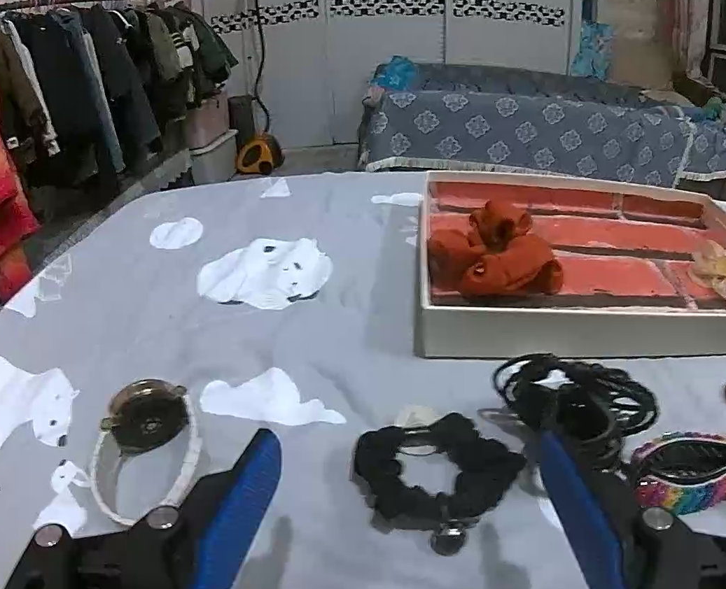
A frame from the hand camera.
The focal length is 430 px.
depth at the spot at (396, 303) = 29 cm
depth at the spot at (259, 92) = 317 cm
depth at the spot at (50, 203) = 149 cm
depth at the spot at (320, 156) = 323 cm
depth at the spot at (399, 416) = 20 cm
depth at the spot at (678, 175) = 136 cm
